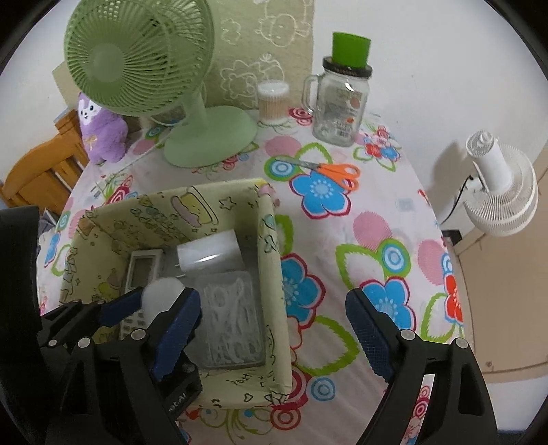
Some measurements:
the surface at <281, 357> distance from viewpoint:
9.7 cm.
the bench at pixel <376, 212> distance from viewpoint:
25.2 cm.
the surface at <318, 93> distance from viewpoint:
26.2 cm.
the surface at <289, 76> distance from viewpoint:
32.6 cm.
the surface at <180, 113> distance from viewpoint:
37.9 cm.
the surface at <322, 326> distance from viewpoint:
19.1 cm.
